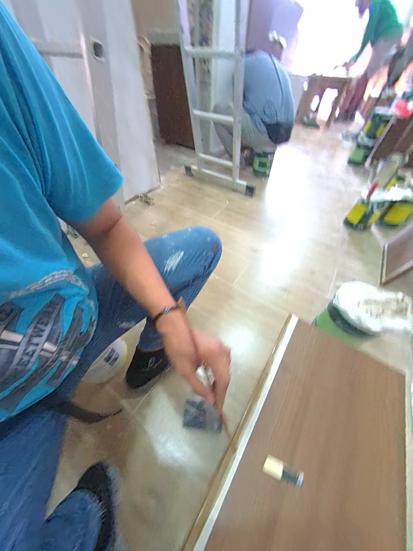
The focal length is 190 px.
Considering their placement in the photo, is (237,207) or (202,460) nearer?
(202,460)

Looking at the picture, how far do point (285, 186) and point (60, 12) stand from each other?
1.75m

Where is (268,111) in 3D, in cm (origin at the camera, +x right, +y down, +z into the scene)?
(45.1, -120.1, 137.6)

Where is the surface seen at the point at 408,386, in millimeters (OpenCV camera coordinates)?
(673, 370, 627)

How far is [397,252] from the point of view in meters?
1.06

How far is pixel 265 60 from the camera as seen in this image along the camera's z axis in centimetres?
127.9

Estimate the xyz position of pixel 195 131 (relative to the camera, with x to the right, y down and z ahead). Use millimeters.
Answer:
(-80, -1044, 1366)

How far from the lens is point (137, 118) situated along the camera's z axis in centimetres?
118.4

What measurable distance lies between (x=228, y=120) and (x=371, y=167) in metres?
1.67

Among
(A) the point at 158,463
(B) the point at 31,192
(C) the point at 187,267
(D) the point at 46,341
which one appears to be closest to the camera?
(B) the point at 31,192

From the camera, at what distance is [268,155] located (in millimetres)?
1577

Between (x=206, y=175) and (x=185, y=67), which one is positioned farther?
(x=206, y=175)

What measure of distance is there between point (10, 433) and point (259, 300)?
81.2 centimetres

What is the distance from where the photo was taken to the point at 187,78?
1121 millimetres

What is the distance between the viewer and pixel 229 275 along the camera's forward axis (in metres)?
0.95

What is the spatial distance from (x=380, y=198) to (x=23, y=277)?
1.53 m

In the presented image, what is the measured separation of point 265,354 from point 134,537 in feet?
1.85

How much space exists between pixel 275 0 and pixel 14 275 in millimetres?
2676

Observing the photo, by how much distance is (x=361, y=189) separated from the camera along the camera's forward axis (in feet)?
4.66

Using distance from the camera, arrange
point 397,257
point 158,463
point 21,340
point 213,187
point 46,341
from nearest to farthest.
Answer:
point 21,340, point 46,341, point 158,463, point 397,257, point 213,187

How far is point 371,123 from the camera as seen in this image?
1.71 meters

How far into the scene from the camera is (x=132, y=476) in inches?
19.09

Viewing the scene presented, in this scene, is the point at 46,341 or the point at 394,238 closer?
the point at 46,341
